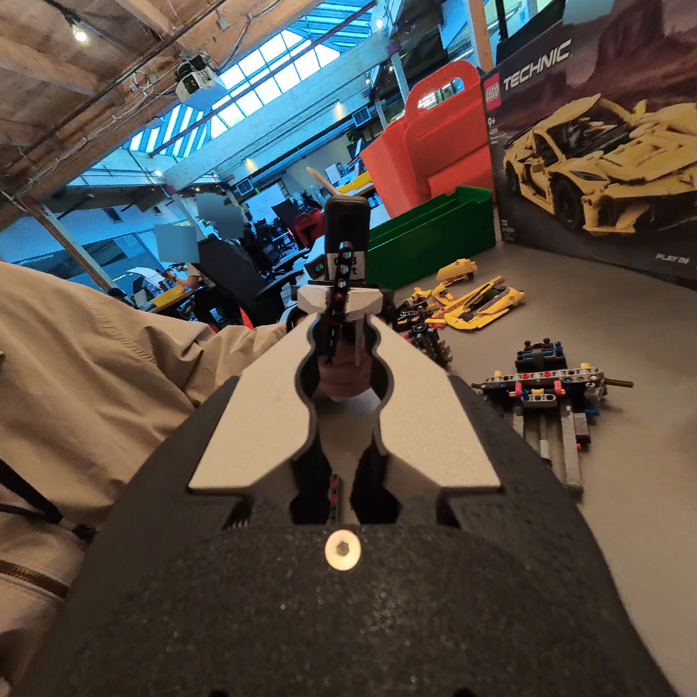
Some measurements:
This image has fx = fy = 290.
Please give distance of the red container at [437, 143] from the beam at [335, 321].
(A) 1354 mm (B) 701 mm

(B) 701 mm

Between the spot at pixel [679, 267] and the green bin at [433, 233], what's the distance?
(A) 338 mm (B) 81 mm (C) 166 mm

(A) 338 mm

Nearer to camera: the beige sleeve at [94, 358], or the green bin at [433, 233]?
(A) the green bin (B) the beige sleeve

(B) the beige sleeve

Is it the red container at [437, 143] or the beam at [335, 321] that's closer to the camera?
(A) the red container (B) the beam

(B) the beam

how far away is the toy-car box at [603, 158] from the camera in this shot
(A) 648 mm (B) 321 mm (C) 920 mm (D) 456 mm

(B) 321 mm

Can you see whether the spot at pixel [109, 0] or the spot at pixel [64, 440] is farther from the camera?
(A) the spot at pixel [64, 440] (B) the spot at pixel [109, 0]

(B) the spot at pixel [109, 0]

